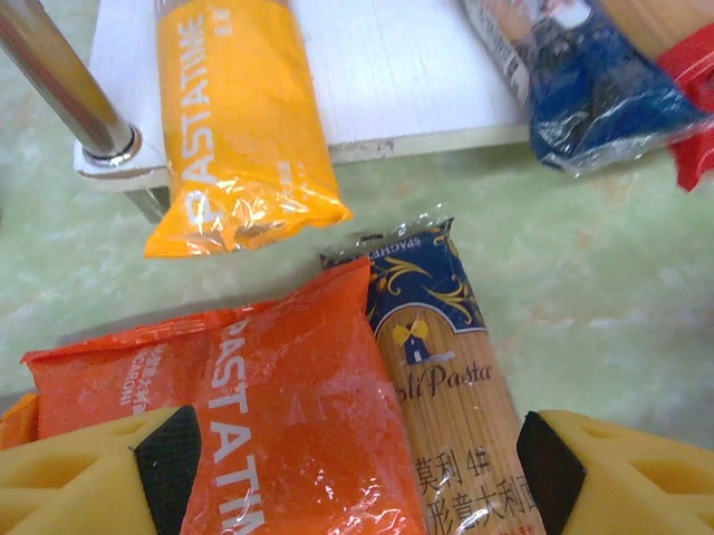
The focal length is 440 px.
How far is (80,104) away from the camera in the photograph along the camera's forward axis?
7.88 inches

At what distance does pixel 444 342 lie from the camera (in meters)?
0.22

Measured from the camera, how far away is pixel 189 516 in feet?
0.54

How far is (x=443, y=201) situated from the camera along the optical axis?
0.969 feet

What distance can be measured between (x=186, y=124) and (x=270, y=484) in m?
0.16

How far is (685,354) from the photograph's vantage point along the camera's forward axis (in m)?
0.25

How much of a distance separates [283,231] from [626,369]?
204 millimetres

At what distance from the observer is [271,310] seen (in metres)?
0.22

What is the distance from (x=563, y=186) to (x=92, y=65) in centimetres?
31.2

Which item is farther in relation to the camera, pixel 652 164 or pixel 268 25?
pixel 652 164

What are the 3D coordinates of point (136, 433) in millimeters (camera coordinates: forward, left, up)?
(76, 39, -29)

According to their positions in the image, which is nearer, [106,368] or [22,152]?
[106,368]

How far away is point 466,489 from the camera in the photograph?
18.8 cm

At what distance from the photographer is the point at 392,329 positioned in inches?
8.83

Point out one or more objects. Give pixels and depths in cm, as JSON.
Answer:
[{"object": "orange bag", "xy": [290, 411], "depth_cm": 17.8}, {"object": "dark blue spaghetti pack", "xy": [446, 368], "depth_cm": 21.2}]

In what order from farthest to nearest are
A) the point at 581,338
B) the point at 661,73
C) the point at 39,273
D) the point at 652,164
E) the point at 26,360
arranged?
the point at 652,164 → the point at 39,273 → the point at 581,338 → the point at 26,360 → the point at 661,73

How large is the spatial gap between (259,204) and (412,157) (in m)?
0.16

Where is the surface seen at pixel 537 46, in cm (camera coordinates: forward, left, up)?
(22.5, -9.3, 11.5)
